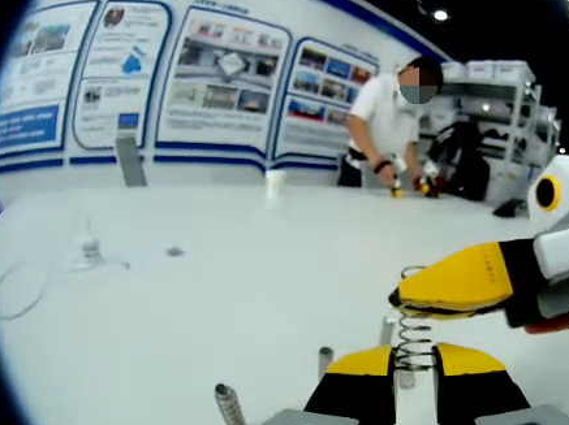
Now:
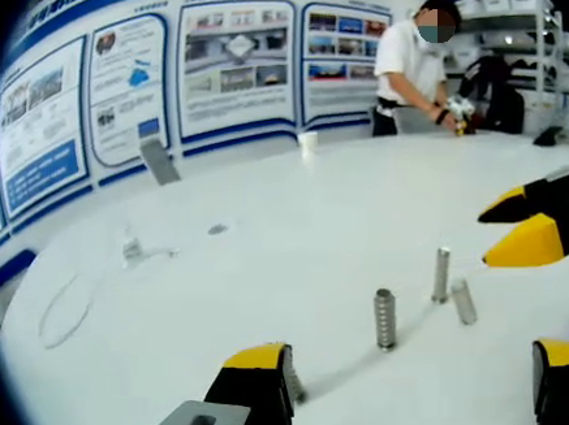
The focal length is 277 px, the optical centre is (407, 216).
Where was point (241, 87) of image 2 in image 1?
[222, 106]
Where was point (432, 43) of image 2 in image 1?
[411, 103]
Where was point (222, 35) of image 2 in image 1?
[217, 48]
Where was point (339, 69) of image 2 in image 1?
[317, 110]
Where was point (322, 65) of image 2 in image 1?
[302, 103]
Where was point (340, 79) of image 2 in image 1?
[317, 121]
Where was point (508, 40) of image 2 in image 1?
[485, 108]
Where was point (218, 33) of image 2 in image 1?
[215, 44]
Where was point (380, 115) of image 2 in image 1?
[348, 165]
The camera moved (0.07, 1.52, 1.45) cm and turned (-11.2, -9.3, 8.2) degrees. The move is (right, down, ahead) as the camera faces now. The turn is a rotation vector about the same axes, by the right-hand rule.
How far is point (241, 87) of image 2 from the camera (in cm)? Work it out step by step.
In image 1: (222, 106)
Lens distortion: too large to triangulate
Depth by eye ≈ 163.7 cm
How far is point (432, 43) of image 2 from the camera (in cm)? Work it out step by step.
In image 1: (411, 103)
Lens distortion: too large to triangulate
Depth by eye ≈ 134.9 cm
